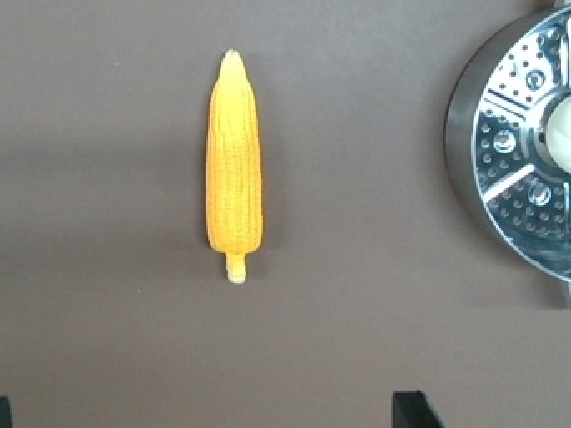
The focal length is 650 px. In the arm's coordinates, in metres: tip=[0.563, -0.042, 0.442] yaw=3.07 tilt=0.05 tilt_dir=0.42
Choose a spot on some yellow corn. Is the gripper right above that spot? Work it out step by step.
Yellow corn: at (233, 150)
Where the gripper would land: (250, 174)
Gap right in the image ≈ -0.013 m
Gap up in the image ≈ 0.020 m
Image right, in the arm's axes = (cos(yaw), sin(yaw)) = (cos(3.07), sin(3.07)) = (-0.997, 0.072)
Image up, in the arm's axes = (-sin(yaw), cos(yaw)) = (-0.072, -0.997)
Move = gap right · image right + gap up · image up = -0.013 · (-0.997, 0.072) + 0.020 · (-0.072, -0.997) = (0.012, -0.021) m
Goal = tip + move = (0.563, -0.042) + (0.012, -0.021) = (0.575, -0.063) m
Distance to move = √(0.012² + (-0.021)²) = 0.024 m
Lined up (within 0.02 m)? 0.024 ≥ 0.02, so no
